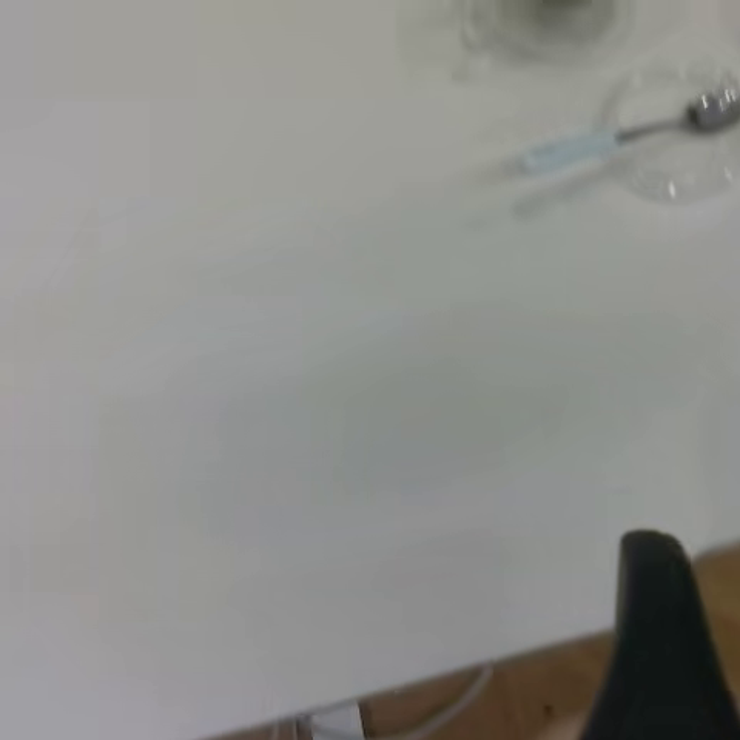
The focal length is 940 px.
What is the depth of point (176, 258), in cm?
51.7
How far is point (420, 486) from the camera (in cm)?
47.0
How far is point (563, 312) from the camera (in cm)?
50.1
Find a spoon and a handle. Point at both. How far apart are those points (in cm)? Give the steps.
Spoon: pixel (714, 111), depth ≈ 53.3 cm
Handle: pixel (549, 158), depth ≈ 53.1 cm
Difference in the image plane ≈ 9.6 cm
Depth difference = 53.3 - 53.1 = 0.2 cm
Distance = √(difference in the image plane² + depth difference²) = √(9.6² + 0.2²) = 9.6 cm
